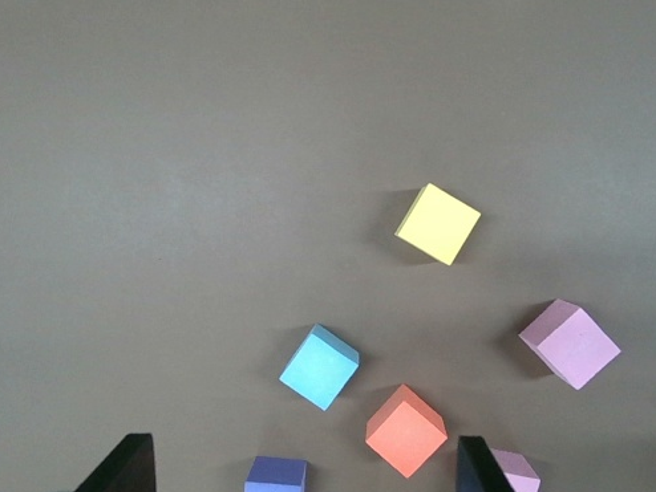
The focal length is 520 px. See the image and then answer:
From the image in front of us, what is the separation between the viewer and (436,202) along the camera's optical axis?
0.511m

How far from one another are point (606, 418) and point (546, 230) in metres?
0.229

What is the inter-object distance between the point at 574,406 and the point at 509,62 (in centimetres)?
39.2

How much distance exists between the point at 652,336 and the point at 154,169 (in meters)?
0.593

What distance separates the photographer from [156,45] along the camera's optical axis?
0.582 metres

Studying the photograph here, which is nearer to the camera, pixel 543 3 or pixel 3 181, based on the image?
pixel 543 3

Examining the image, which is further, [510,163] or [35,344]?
[35,344]

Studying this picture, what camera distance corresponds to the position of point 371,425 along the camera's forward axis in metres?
0.562

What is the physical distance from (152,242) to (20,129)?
0.197 metres

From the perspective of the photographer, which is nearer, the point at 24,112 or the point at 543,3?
the point at 543,3

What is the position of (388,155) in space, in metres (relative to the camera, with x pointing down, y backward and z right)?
(-0.099, -0.573, 0.067)

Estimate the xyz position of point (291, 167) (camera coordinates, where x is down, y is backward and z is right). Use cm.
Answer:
(-8.7, -58.0, -4.0)

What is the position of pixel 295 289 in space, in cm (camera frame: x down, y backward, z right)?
(5.0, -58.6, -3.7)

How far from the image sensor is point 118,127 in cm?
58.9

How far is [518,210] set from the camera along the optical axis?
56.7 cm

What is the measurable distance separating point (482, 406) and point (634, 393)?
6.78 inches

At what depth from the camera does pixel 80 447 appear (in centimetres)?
60.9

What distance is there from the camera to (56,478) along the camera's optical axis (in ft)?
2.010

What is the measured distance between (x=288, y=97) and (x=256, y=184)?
0.102m

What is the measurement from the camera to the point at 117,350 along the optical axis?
60.1 cm

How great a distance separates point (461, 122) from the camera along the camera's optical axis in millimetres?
566
